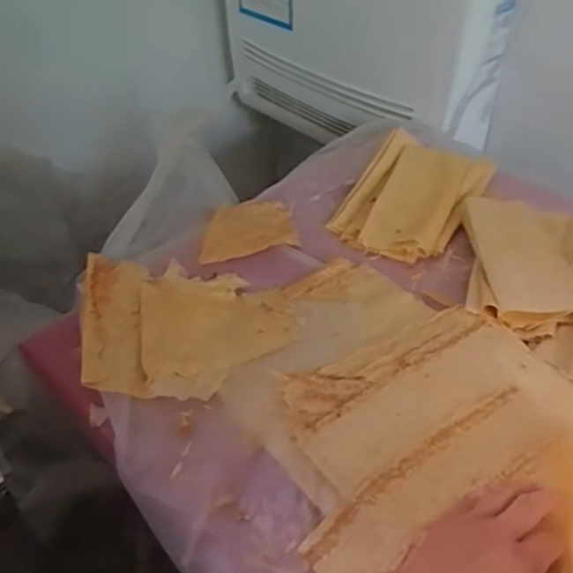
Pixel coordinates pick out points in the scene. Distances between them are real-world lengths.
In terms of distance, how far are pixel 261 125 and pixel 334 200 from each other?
1.059 metres

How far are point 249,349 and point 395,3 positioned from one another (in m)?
0.749

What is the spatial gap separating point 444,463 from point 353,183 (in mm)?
533

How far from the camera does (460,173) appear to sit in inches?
37.09

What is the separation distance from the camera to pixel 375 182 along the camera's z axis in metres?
0.962

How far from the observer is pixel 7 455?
3.193ft

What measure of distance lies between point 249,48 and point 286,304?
94.2 centimetres

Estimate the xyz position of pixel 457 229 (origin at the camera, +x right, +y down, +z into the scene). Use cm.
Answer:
(26.0, -8.6, 88.3)

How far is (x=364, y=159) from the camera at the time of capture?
1020 millimetres

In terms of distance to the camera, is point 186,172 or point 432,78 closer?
point 186,172

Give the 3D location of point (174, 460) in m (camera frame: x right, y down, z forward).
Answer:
(-0.117, 0.182, 0.611)

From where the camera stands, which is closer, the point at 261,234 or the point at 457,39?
the point at 261,234

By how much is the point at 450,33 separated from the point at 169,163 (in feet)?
1.906

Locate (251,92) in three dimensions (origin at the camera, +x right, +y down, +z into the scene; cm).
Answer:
(-9.2, -51.3, 153.8)

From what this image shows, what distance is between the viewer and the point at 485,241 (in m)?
0.819

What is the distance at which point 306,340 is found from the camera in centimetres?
72.0

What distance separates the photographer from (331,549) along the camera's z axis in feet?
1.745

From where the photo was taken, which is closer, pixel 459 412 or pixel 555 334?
pixel 459 412

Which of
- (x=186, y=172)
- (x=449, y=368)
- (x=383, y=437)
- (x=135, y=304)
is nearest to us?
(x=383, y=437)

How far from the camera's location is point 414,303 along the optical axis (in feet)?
2.465

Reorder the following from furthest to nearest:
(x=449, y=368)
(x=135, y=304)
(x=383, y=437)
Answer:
(x=135, y=304)
(x=449, y=368)
(x=383, y=437)

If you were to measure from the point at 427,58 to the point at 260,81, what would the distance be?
1.736 feet

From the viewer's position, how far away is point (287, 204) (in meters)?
0.950
